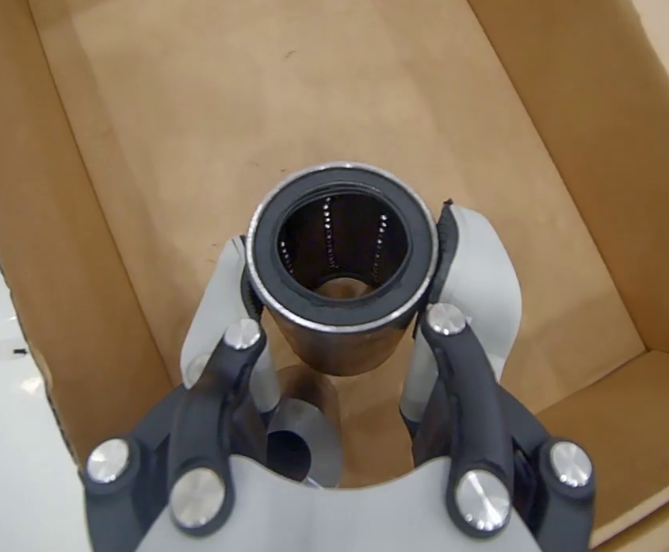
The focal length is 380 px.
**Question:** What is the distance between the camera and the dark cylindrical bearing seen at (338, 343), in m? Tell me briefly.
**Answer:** 0.104 meters from the camera.

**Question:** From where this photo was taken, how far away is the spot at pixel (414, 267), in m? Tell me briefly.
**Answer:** Somewhere near 0.103 meters.

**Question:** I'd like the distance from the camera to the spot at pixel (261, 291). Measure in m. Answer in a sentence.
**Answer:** The camera is 0.101 meters from the spot at pixel (261, 291).

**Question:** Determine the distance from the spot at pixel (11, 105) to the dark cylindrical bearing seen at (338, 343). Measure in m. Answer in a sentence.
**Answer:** It comes to 0.154 meters.

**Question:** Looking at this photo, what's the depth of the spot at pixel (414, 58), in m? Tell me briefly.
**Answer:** Estimated at 0.169 meters.

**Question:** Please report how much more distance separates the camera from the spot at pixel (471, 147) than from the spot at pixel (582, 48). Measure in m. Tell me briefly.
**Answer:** Roughly 0.043 meters.

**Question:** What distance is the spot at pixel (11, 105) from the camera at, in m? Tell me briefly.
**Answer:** 0.140 meters or so.

